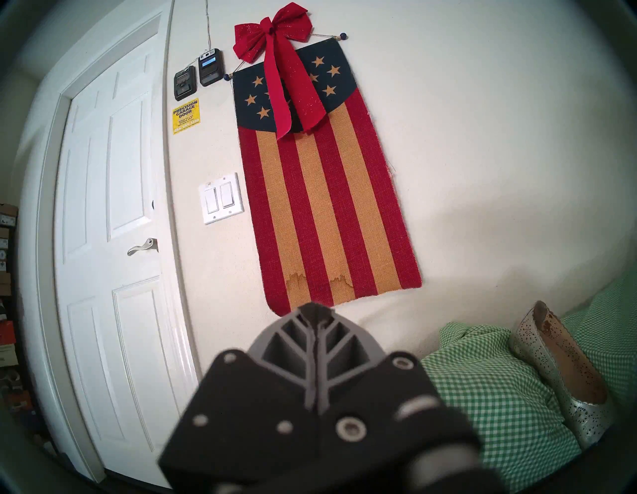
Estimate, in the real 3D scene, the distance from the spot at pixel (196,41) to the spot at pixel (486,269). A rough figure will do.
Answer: 1.16m
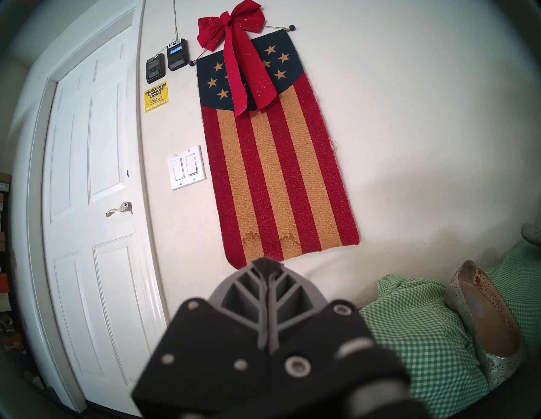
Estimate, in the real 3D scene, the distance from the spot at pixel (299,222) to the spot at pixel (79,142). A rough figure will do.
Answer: 1.11m
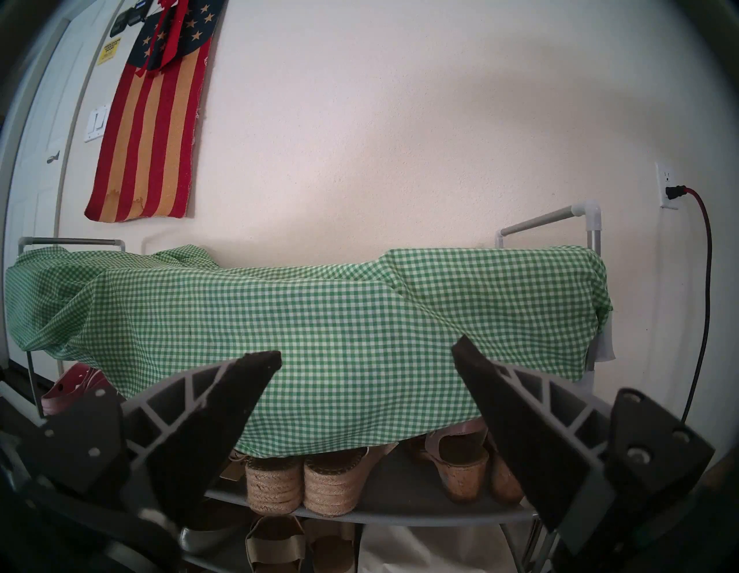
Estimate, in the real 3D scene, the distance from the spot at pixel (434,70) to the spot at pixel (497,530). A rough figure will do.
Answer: 0.87m
